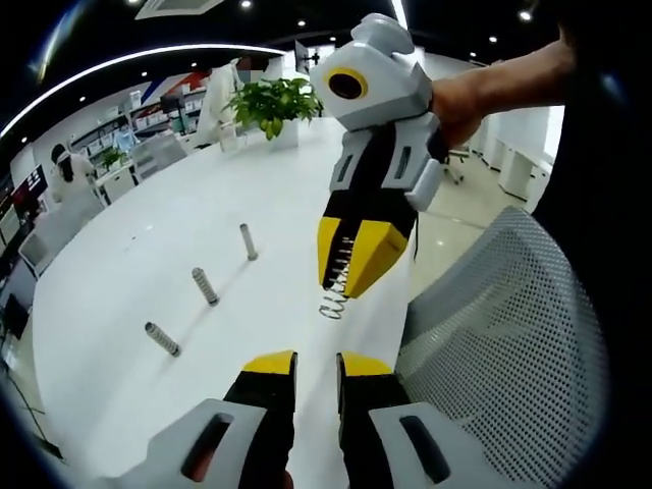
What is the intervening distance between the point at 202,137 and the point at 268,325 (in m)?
1.543

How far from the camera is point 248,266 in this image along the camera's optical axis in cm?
30.3

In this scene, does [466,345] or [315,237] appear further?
[315,237]

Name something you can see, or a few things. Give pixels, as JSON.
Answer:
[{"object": "mesh chair", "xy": [509, 337]}]

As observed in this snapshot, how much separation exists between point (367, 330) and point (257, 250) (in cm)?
20.6

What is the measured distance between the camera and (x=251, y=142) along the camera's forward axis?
100.6 cm

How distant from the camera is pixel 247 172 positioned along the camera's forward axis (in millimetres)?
613

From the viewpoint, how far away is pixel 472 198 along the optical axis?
86.68 inches

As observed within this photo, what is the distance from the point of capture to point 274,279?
0.283 metres

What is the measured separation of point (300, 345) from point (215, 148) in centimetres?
123.1

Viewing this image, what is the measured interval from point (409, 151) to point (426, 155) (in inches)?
0.62

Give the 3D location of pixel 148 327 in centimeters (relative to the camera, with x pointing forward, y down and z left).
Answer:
(15.8, 7.4, 17.5)

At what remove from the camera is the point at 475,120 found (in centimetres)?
13.1

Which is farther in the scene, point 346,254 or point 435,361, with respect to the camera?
point 435,361

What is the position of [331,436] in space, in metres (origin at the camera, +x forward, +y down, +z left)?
(0.140, 0.160, -0.010)

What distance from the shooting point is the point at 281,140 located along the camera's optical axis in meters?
0.756

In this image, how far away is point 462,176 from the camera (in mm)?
2556

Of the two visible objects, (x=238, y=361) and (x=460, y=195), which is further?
(x=460, y=195)
